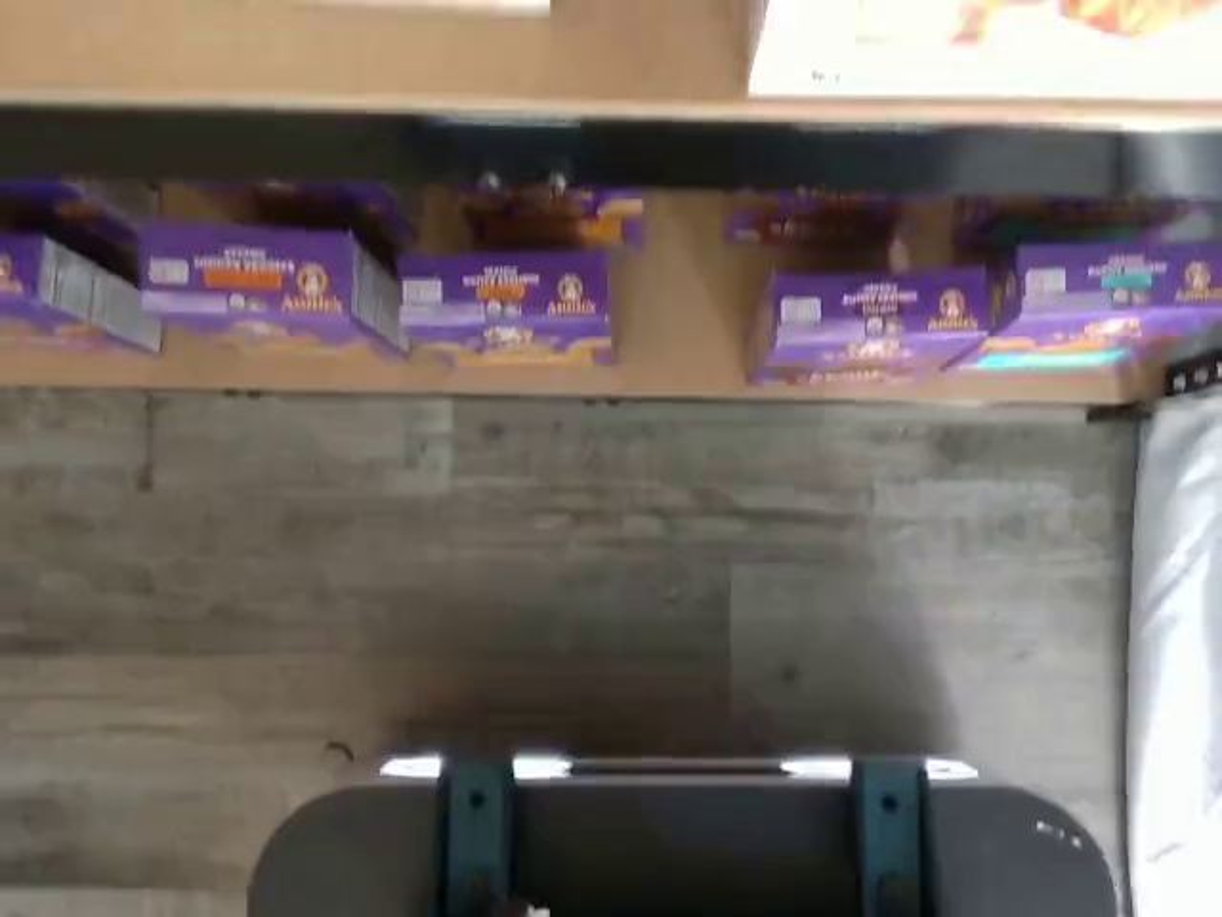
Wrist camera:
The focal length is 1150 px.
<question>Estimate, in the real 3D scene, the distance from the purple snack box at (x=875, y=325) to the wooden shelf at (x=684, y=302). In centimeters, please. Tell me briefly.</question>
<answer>About 24 centimeters, straight-line.</answer>
